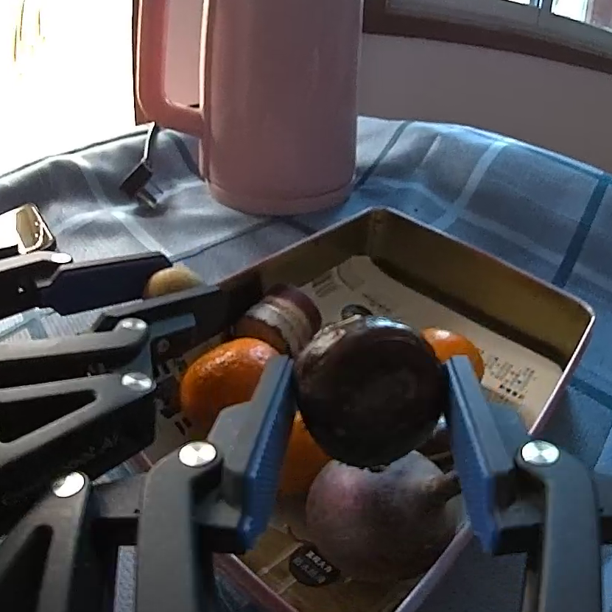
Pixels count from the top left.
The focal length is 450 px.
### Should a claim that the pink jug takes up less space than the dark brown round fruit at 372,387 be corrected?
Yes.

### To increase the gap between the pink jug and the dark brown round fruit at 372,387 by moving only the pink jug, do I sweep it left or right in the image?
Left.

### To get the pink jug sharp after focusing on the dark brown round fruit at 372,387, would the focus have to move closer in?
No.

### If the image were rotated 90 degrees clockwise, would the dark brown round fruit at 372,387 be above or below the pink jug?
Below.

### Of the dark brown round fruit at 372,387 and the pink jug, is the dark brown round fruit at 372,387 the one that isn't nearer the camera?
No.

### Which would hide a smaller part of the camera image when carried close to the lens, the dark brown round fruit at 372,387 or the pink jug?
The dark brown round fruit.

